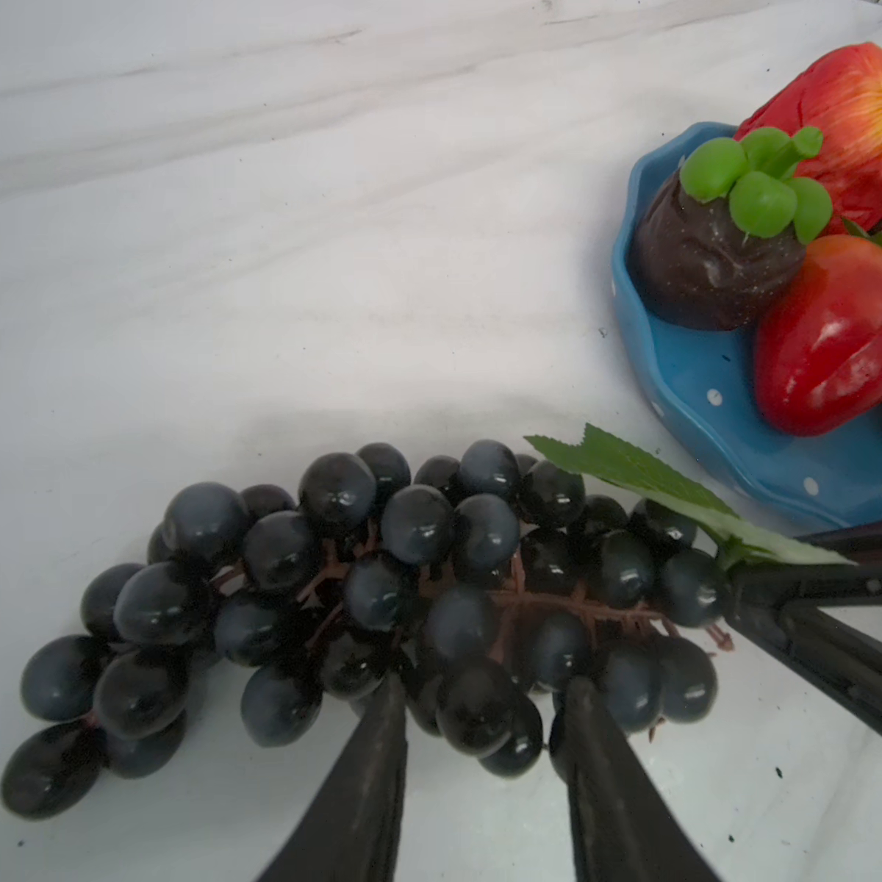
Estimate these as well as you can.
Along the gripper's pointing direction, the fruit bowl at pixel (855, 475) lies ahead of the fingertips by 12 cm.
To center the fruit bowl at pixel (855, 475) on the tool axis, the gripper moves 16 cm right and 2 cm down.
